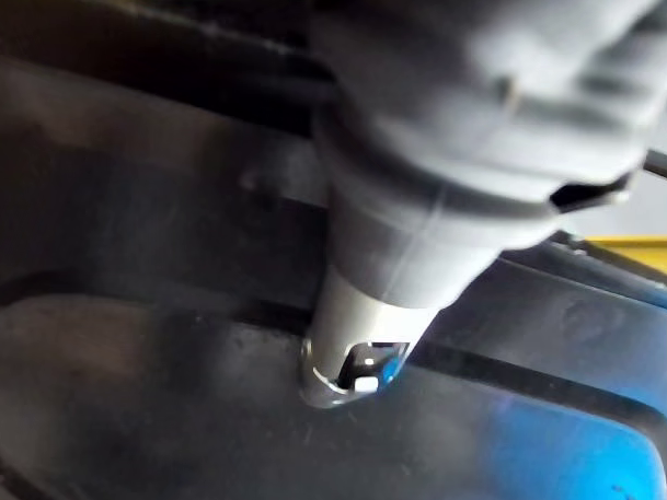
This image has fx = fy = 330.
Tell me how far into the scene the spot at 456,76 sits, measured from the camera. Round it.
5cm.

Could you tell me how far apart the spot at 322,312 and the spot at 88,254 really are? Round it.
9cm.

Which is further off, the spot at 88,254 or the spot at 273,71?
The spot at 88,254.

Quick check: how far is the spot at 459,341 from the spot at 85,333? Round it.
13cm.

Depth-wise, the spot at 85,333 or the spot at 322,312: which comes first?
The spot at 322,312.

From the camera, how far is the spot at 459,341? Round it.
12cm.

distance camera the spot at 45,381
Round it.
13cm.

